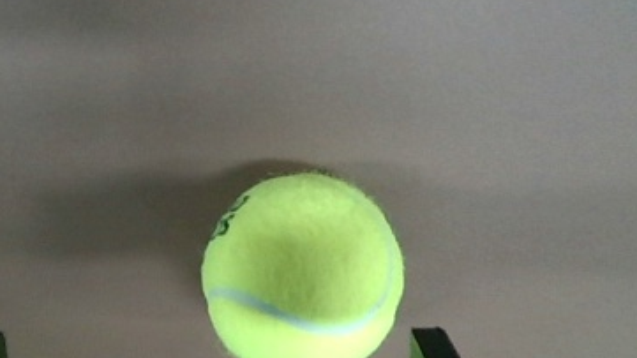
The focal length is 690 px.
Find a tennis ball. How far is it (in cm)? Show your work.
Location: (302, 275)
Endpoints: (229, 352), (376, 205)
Apparent size = sqrt((376 - 229)^2 + (352 - 205)^2) = 208 px
Physical size: about 6.9 cm
Distance from the camera = focal length * physical size / apparent size = 690 * 6.9 / 208 = 22.9 cm
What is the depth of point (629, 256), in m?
0.259
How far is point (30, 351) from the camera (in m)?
0.281
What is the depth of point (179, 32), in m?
0.242
